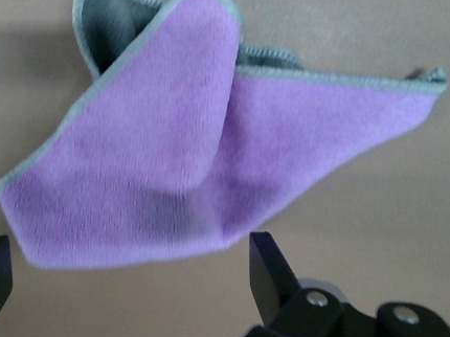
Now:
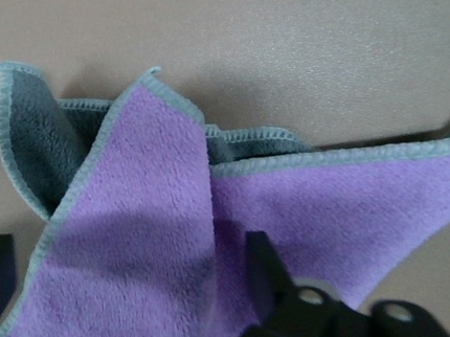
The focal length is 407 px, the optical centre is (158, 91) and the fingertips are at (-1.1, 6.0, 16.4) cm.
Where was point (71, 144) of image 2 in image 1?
[126, 23]
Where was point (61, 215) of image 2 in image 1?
[110, 74]
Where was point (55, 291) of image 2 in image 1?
[88, 134]
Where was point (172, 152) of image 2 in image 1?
[214, 42]
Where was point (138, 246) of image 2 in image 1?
[165, 110]
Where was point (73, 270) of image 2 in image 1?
[107, 120]
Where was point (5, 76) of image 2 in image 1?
out of view
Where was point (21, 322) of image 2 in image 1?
[49, 156]
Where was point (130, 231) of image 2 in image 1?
[161, 98]
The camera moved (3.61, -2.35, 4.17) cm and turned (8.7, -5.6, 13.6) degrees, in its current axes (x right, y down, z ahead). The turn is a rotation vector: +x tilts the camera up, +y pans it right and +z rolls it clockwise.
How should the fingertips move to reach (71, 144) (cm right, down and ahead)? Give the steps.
In image 1: (126, 23)
Lens distortion: small
Corrected for the turn = (126, 23) rotated by (-8.7, 5.6, -13.6) degrees = (158, 90)
Disparity in x = 158 - 71 = 87 px
Pixels from centre = 158 - 158 = 0 px
Depth = (focal length * move right - pixels from centre * move ahead) / disparity = (407 * 3.61 - 0 * 4.17) / 87 = (1469.27 - 0) / 87 = 1469.27 / 87 = 16.9 cm
Right of the camera = (x - centre x) * depth / focal length = (71 - 158) * 16.9 / 407 = -3.6 cm
Down from the camera = (y - centre y) * depth / focal length = (144 - 91) * 16.9 / 407 = 2.2 cm
Offset = (right, down, depth) - fingertips = (-3.6, 2.2, 16.9) - (-1.1, 6.0, 16.4) = (-2.5, -3.8, 0.5) cm
If I closed now, would that point be between the fingertips? no
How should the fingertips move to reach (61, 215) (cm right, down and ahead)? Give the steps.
In image 1: (110, 74)
Lens distortion: small
Corrected for the turn = (110, 74) rotated by (-8.7, 5.6, -13.6) degrees = (154, 142)
Disparity in x = 154 - 61 = 93 px
Pixels from centre = 154 - 158 = -4 px
Depth = (focal length * move right - pixels from centre * move ahead) / disparity = (407 * 3.61 - (-4) * 4.17) / 93 = (1469.27 - (-16.68)) / 93 = 1485.95 / 93 = 16.0 cm
Right of the camera = (x - centre x) * depth / focal length = (61 - 158) * 16.0 / 407 = -3.8 cm
Down from the camera = (y - centre y) * depth / focal length = (215 - 91) * 16.0 / 407 = 4.9 cm
Offset = (right, down, depth) - fingertips = (-3.8, 4.9, 16.0) - (-1.1, 6.0, 16.4) = (-2.7, -1.1, -0.4) cm
If I closed now, would that point be between the fingertips? maybe
